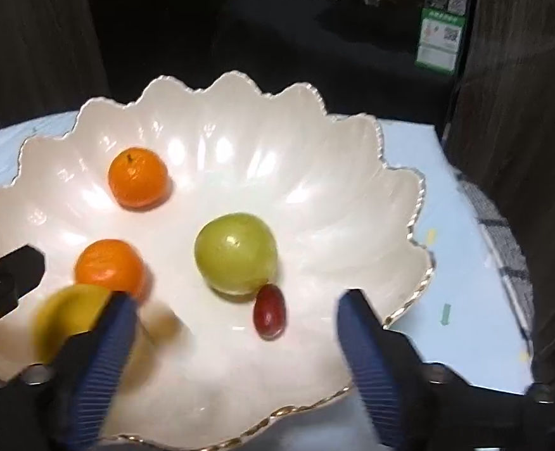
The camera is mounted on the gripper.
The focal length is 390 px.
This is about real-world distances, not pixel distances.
straight-line distance the spot at pixel (462, 109) to the spot at pixel (113, 156)	36.3 centimeters
the spot at pixel (308, 38) depth (from camera)	42.5 centimeters
distance camera to the spot at pixel (431, 167)	31.9 centimeters
the spot at pixel (492, 230) z distance from camera	28.0 centimeters
farther from camera (the spot at pixel (113, 156) vs the spot at pixel (74, 83))	The spot at pixel (74, 83)
the spot at pixel (462, 109) range from camera	39.0 centimeters
range the spot at pixel (492, 230) to the spot at pixel (431, 167)	7.8 centimeters
range to the spot at pixel (277, 232)	27.9 centimeters
